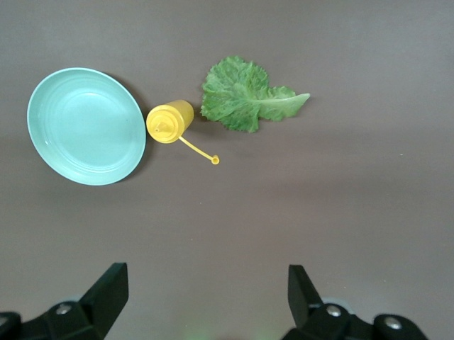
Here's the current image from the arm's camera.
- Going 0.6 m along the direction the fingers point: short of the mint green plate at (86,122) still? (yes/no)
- No
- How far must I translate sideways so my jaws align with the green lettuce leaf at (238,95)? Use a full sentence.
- The sideways correction needed to align the end effector with the green lettuce leaf at (238,95) is 3.0 cm right.
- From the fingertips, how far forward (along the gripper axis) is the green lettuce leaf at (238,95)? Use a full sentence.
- Moving straight along its axis, the tool tip reaches the level of the green lettuce leaf at (238,95) after 30.2 cm.
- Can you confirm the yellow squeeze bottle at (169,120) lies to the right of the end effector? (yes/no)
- No
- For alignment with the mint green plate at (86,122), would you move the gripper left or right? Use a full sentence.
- Relative to my fingers, the mint green plate at (86,122) is on my left.
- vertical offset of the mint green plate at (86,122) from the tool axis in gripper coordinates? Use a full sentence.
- The gripper's vertical error to the mint green plate at (86,122), expressed in its own frame, is 10.8 cm up.
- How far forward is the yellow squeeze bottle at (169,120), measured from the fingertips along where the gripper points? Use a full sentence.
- To be level with the yellow squeeze bottle at (169,120), the gripper must still advance 18.0 cm.
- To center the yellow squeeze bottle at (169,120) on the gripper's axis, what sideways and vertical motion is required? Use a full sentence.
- Aligning the claw with the yellow squeeze bottle at (169,120) in the gripper's own frame takes 5.9 cm left and 10.1 cm up.
